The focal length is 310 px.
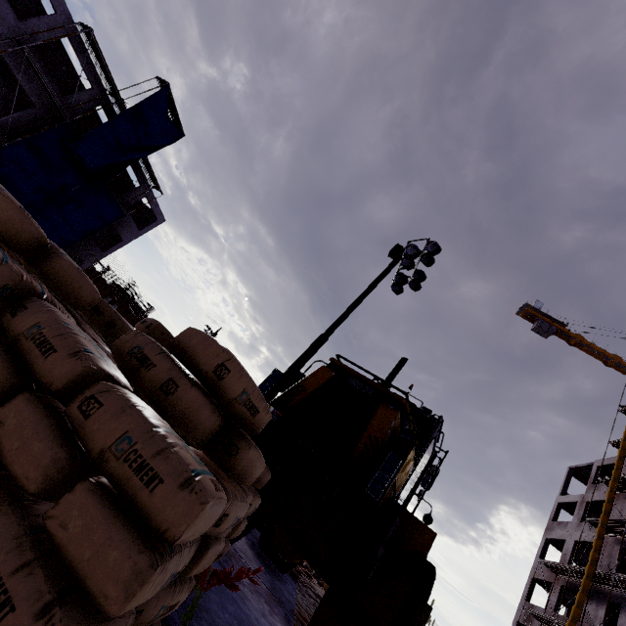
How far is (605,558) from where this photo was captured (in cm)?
2458

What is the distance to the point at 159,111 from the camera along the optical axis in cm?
2491

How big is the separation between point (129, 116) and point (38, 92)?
5167 millimetres

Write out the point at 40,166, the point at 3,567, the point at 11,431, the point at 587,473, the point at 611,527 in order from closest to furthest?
1. the point at 3,567
2. the point at 11,431
3. the point at 40,166
4. the point at 611,527
5. the point at 587,473

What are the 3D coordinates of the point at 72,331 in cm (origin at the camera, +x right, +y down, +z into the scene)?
(-100, 8, 131)

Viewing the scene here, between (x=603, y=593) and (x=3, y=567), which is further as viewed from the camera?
(x=603, y=593)

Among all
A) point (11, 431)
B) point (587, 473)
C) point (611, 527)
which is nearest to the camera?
point (11, 431)

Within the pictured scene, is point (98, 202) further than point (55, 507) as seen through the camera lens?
Yes

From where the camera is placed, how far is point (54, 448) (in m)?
1.00

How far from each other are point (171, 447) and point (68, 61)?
1373 inches

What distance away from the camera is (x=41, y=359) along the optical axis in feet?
3.87

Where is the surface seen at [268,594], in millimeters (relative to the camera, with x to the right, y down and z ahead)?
(-780, 4927, 5484)

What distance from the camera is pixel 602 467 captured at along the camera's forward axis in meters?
31.4

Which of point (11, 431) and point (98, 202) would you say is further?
point (98, 202)

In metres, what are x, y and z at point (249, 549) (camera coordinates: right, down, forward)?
(-1.44, 5.37, 7.12)

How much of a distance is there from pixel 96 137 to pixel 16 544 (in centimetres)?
2933

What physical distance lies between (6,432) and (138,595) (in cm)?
67

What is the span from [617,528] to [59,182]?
49424 mm

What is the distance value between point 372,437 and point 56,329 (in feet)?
10.7

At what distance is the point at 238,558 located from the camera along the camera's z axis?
18.9ft

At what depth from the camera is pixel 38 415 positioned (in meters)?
1.06

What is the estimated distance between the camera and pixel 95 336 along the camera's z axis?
196 centimetres

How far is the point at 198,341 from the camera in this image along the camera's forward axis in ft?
4.85
